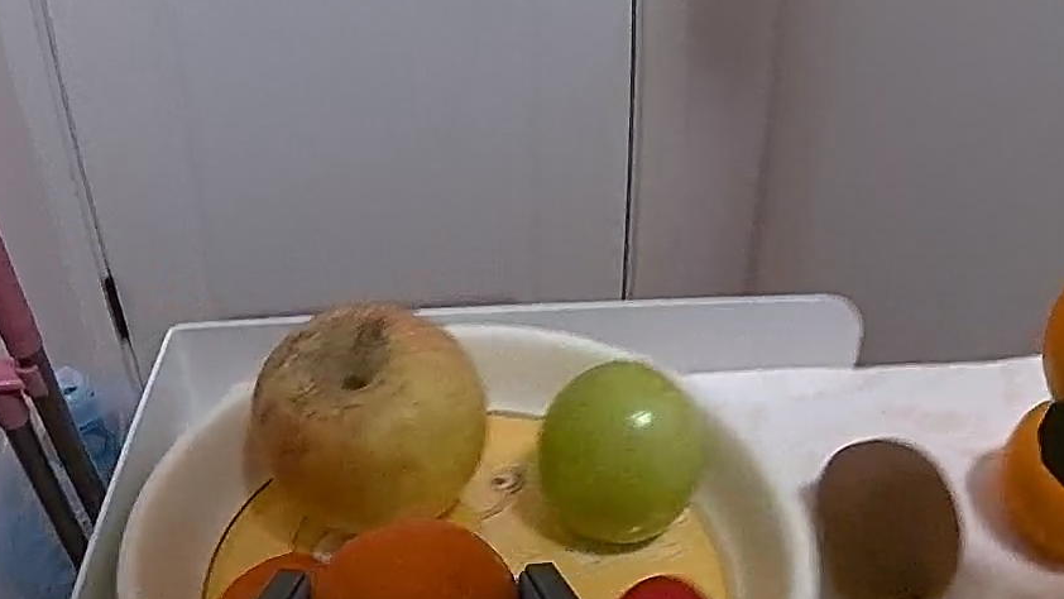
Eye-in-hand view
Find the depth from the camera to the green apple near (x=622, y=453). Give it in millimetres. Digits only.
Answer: 277
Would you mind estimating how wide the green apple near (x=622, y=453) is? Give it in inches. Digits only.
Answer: 2
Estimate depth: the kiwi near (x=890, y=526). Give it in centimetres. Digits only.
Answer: 26
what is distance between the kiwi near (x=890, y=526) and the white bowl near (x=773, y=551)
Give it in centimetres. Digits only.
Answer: 4
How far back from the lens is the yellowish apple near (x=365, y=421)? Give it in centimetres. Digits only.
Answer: 27
